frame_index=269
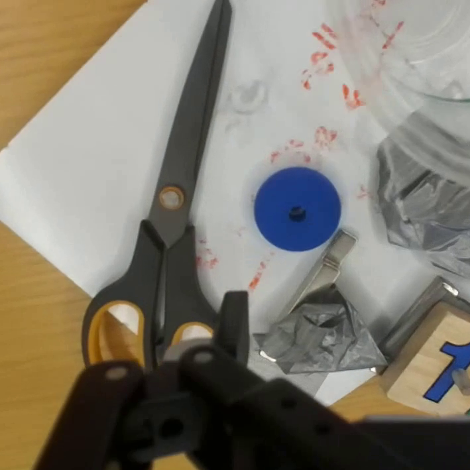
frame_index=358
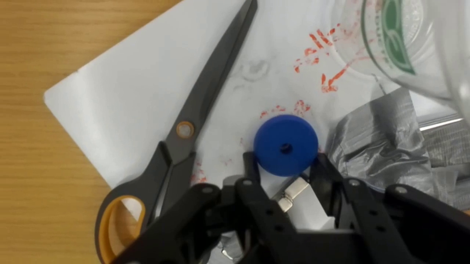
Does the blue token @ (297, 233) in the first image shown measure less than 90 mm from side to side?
Yes

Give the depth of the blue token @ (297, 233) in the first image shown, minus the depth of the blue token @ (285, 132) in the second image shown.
58 mm

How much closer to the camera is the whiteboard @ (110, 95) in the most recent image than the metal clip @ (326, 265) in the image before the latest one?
61 mm

